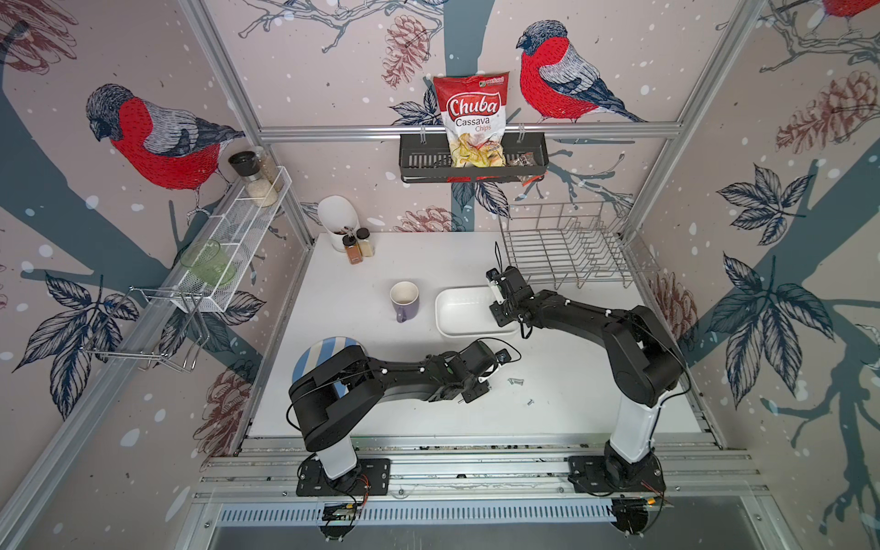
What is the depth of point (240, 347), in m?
0.891
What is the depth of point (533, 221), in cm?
123.9
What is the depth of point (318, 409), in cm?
45.5
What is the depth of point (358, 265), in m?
1.166
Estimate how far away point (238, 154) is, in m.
0.819
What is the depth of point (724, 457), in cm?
78.0
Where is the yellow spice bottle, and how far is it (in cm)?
(367, 248), 114.7 cm
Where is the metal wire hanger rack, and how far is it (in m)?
(167, 327), 0.681 m
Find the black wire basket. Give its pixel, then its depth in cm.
(425, 160), 95.1 cm
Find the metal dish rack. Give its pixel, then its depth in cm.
(581, 244), 112.9 cm
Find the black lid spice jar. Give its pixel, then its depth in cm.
(247, 164), 79.9 cm
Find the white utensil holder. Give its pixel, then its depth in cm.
(340, 216), 112.9 cm
